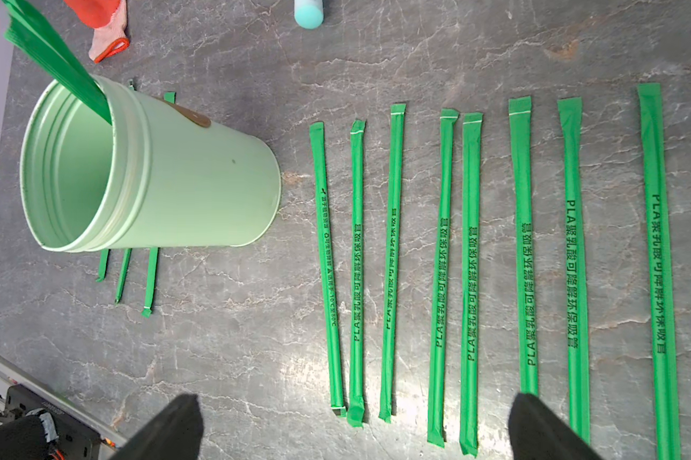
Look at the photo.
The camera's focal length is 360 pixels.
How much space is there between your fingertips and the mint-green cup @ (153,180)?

192 millimetres

